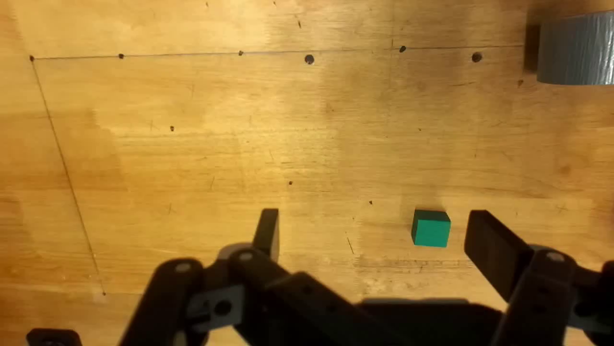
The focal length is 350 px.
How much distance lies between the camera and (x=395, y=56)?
340 millimetres

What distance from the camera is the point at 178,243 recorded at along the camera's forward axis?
441 mm

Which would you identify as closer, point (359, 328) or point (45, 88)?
point (359, 328)

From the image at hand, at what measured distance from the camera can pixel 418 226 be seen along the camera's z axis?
375mm

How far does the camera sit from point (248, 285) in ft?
0.34

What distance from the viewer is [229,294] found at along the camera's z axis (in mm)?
113

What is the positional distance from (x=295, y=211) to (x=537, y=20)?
30.1 centimetres

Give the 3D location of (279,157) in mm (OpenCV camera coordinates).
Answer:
(-32, -19, 388)

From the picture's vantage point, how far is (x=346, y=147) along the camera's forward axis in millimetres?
377

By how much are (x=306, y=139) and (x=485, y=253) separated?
25.5cm

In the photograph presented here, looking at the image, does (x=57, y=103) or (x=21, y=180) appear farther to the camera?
(x=21, y=180)

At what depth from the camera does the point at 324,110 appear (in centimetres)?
36.5

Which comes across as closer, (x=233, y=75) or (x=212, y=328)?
(x=212, y=328)

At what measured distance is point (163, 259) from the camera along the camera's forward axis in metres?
0.45

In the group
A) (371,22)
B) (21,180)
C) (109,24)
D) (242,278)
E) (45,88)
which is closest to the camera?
(242,278)

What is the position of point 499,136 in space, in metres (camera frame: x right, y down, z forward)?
(0.193, -0.038, 0.357)

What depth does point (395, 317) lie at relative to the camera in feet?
0.29

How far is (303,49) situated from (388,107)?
10.3 cm

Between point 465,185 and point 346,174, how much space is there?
0.13 metres

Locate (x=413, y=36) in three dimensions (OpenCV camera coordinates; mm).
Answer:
(99, -130, 333)

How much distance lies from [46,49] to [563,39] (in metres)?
0.48

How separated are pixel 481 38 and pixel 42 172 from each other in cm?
50.8

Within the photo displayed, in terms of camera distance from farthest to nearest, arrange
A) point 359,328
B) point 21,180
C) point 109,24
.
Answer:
1. point 21,180
2. point 109,24
3. point 359,328
